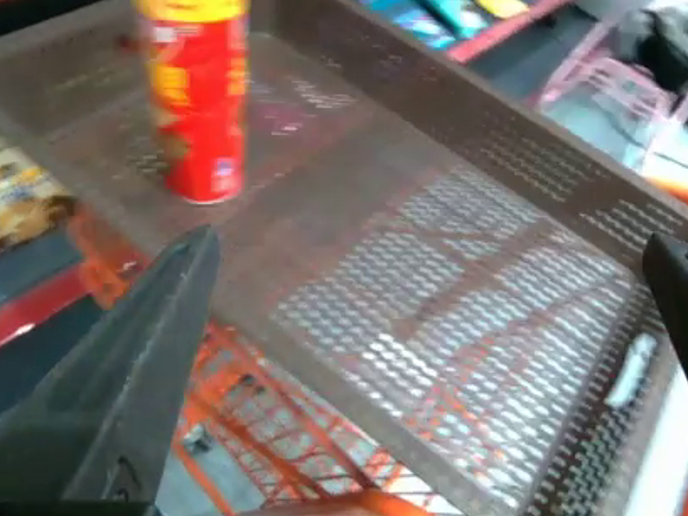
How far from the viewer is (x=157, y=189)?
47.6cm

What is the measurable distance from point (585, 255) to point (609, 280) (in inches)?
1.27

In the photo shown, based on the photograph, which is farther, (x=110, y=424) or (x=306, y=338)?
(x=306, y=338)

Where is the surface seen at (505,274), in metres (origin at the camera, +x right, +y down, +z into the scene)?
(0.145, 0.015, 0.486)

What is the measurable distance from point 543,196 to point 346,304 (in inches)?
9.03

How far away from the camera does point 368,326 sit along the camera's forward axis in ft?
1.441

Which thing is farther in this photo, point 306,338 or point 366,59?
point 366,59

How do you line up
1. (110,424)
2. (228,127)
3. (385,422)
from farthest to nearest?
(228,127) → (385,422) → (110,424)

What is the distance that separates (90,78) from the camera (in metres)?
0.494

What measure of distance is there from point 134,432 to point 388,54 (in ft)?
1.723

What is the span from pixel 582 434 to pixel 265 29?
508 mm

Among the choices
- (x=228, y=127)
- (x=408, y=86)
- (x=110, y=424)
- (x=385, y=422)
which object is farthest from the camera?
(x=408, y=86)

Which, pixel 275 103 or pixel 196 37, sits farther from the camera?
pixel 275 103

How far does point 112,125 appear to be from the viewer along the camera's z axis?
0.504 m

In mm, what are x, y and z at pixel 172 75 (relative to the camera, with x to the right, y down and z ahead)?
(-109, -118, 367)

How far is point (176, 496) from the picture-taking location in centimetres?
99.6

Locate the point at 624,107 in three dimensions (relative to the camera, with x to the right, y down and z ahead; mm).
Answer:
(1035, -558, 1943)

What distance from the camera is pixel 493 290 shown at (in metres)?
0.475

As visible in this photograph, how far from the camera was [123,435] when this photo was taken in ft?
0.266

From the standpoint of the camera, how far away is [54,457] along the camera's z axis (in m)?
0.071

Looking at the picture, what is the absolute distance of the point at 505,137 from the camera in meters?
0.520

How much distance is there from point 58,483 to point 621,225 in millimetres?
517

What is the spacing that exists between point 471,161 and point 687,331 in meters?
0.468
